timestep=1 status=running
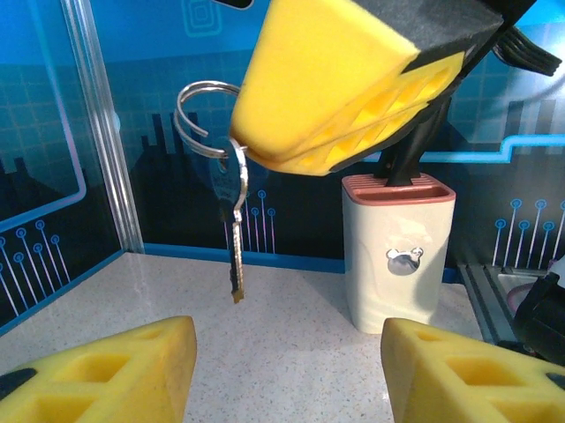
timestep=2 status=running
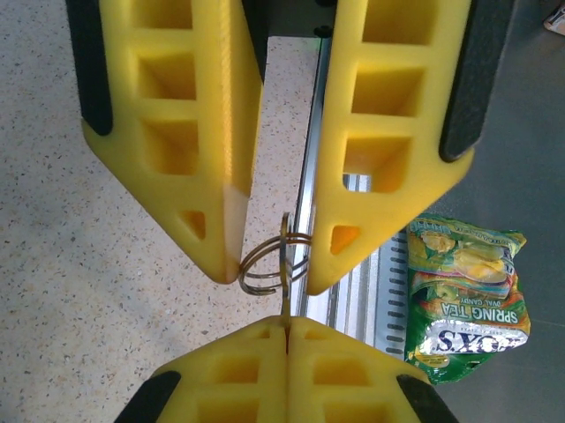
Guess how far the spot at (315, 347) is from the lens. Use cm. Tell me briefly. 7.4cm or so.
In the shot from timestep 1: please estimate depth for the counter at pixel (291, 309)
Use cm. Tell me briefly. Depth: 55.5cm.
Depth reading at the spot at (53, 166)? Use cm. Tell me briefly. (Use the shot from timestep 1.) Its depth is about 65.6cm.
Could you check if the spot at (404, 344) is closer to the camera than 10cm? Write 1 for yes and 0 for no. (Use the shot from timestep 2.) 0
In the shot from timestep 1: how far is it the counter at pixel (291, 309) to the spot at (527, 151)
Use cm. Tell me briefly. It comes to 45.7cm.
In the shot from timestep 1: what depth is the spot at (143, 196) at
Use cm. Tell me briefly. About 80.7cm from the camera.
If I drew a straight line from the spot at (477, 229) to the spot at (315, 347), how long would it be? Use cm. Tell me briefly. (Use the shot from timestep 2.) Around 34.2cm, point to point.
